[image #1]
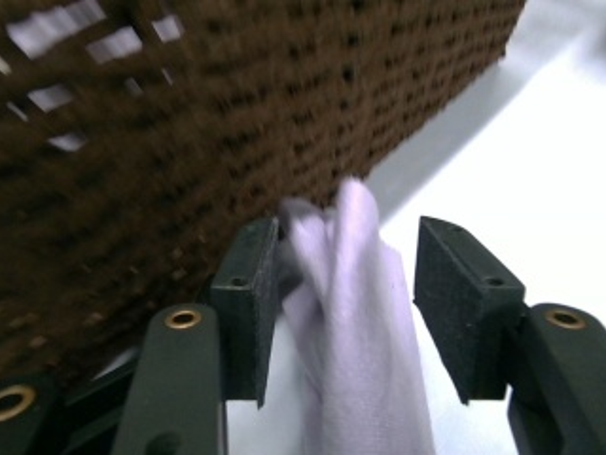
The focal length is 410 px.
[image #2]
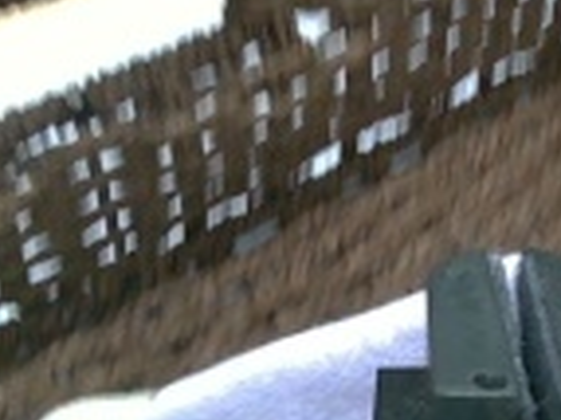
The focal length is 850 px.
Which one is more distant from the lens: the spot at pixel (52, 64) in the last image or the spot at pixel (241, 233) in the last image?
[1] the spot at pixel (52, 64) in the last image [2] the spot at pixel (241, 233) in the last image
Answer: [2]
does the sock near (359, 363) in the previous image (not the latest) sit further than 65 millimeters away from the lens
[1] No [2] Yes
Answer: [2]
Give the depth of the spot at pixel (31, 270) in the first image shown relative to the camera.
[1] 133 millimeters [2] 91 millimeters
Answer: [2]
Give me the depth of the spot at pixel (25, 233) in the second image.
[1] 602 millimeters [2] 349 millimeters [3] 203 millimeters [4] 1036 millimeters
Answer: [3]
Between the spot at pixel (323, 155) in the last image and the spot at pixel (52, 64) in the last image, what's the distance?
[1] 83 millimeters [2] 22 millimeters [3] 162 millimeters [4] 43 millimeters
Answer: [1]
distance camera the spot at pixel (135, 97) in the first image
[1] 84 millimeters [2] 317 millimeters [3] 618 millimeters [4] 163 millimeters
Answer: [1]
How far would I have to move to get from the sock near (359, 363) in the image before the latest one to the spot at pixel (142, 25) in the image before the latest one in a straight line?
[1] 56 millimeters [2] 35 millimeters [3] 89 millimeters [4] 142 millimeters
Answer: [3]
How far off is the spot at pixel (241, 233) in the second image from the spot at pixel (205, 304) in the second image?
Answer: 25 millimeters
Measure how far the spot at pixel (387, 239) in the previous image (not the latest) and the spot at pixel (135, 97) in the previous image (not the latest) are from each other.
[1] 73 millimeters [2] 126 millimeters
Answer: [2]
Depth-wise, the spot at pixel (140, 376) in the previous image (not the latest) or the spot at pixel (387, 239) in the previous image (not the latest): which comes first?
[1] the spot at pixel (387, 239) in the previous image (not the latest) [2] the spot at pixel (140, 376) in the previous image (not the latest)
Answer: [2]
